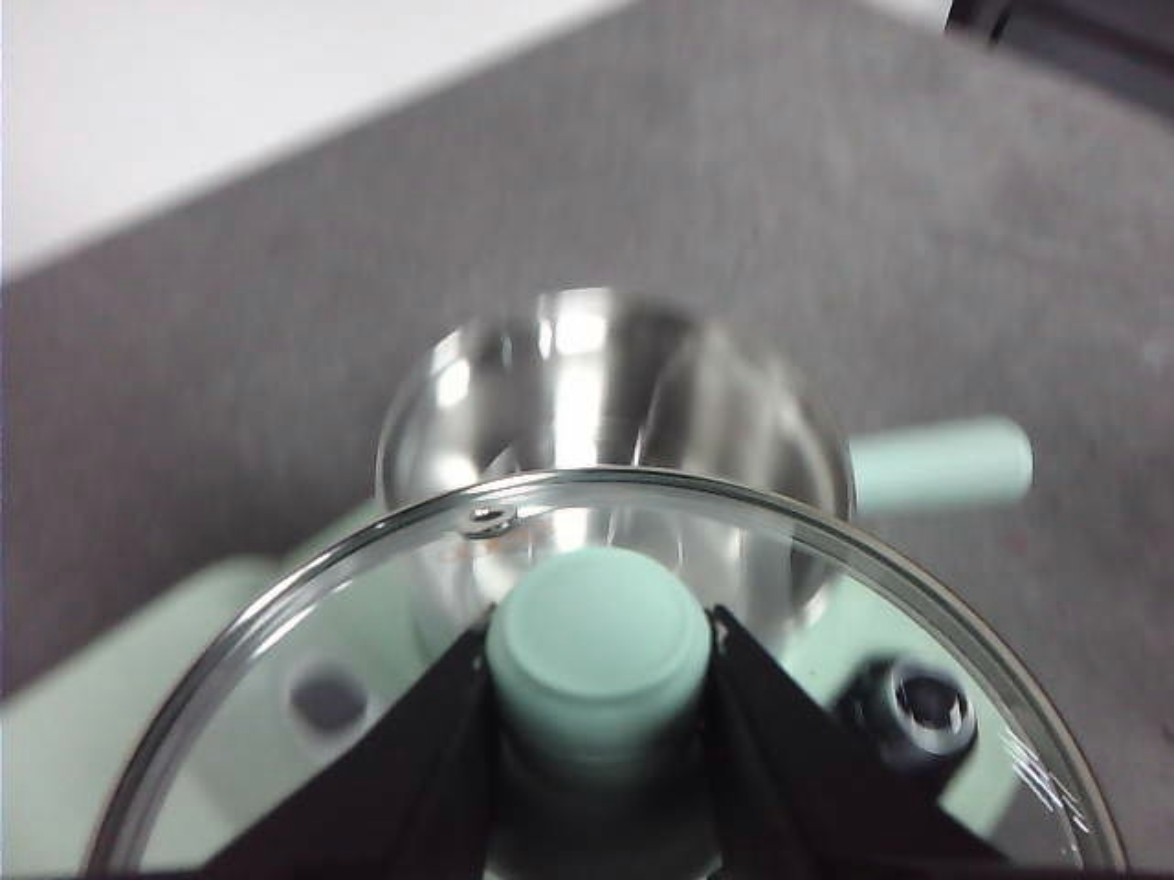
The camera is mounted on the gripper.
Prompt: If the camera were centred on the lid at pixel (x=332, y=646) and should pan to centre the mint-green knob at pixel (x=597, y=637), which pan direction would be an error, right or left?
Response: left

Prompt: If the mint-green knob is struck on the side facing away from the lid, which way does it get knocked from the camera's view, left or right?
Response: left

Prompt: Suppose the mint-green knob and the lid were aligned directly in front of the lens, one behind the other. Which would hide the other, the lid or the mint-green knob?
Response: the mint-green knob

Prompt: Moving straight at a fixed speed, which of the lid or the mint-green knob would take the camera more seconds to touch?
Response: the lid

